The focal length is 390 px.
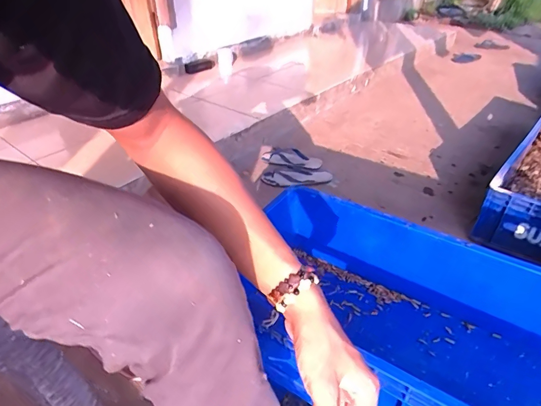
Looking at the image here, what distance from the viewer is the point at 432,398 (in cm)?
48.5

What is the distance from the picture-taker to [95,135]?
1658 mm

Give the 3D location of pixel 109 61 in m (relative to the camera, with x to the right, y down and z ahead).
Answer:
(-0.121, -0.107, 0.293)

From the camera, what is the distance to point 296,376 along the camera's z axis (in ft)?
2.23

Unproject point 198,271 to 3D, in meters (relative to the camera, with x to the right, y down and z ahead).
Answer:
(-0.049, 0.047, 0.263)

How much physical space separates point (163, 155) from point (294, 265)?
166 mm

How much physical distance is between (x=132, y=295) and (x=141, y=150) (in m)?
0.18

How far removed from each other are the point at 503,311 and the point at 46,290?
30.41 inches

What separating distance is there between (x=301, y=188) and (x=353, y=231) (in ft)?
0.48

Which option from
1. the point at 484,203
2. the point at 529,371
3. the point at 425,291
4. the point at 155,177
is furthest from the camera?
the point at 484,203

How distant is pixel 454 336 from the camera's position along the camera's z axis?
0.77m

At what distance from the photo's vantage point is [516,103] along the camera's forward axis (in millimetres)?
2354

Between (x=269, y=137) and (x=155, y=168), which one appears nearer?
(x=155, y=168)

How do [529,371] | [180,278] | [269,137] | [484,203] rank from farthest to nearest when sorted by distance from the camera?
[269,137] > [484,203] > [529,371] > [180,278]

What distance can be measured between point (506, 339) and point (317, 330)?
0.60m

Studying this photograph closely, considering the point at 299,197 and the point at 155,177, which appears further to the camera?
the point at 299,197

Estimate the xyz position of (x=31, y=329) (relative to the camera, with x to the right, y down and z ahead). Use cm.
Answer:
(-17.9, 9.5, 29.1)

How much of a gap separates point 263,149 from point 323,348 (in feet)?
4.54

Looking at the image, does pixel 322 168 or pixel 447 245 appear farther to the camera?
pixel 322 168

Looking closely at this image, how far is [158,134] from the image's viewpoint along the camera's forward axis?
371mm

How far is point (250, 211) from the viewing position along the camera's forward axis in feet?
1.24

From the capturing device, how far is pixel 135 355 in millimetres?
271

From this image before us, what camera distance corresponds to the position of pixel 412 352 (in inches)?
29.55
